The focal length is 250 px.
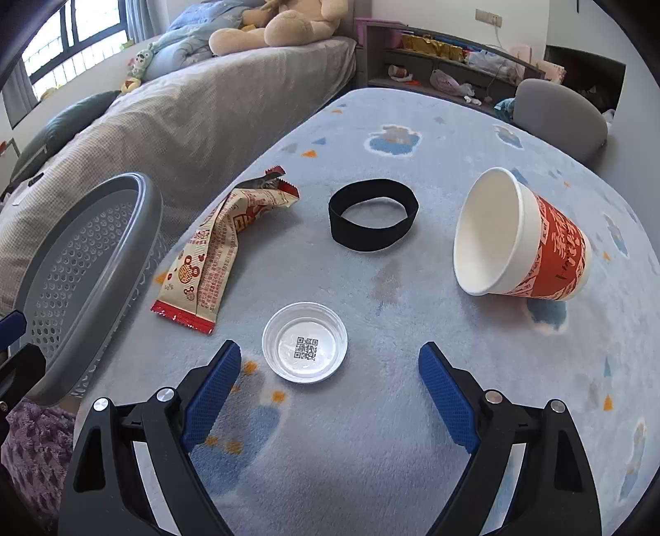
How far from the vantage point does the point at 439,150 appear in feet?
0.763

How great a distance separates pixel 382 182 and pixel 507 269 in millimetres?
107

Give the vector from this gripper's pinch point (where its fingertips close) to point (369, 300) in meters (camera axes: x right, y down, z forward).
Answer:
(0.020, -0.023, 0.009)

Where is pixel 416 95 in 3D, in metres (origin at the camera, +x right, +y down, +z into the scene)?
(0.158, -0.336, 0.362)

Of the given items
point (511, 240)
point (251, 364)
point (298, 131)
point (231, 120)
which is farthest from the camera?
point (231, 120)

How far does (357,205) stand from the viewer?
18.1 centimetres

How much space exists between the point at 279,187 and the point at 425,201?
4.36 inches

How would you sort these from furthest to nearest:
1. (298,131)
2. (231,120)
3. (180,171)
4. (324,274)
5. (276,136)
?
1. (276,136)
2. (231,120)
3. (180,171)
4. (298,131)
5. (324,274)

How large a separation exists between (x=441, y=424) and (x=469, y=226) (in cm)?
11.6

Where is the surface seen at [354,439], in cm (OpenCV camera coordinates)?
(1.1, 7.4, 9.8)

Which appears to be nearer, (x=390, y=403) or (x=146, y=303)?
(x=390, y=403)

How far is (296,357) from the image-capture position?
120 millimetres

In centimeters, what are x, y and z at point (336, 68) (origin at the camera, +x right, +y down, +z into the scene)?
(3.0, -102.2, 93.6)

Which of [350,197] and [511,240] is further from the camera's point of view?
[350,197]

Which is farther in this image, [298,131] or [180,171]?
[180,171]

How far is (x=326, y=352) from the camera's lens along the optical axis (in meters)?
0.121

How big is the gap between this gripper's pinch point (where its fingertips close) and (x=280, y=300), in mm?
39

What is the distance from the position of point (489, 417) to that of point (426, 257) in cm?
11.0

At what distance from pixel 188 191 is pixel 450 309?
664 mm

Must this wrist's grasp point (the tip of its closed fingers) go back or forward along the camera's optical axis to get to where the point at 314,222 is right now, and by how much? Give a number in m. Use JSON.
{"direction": "forward", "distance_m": 0.043}

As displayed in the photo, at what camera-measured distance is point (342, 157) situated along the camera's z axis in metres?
0.220

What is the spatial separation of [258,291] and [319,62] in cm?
114.5

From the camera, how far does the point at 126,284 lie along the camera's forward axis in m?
0.126

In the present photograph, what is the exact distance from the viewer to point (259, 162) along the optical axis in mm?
221

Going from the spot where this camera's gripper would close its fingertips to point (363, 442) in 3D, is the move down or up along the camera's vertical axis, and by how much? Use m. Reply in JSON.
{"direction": "down", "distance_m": 0.039}

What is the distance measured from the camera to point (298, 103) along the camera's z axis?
82.8 centimetres

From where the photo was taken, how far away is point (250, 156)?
735 mm
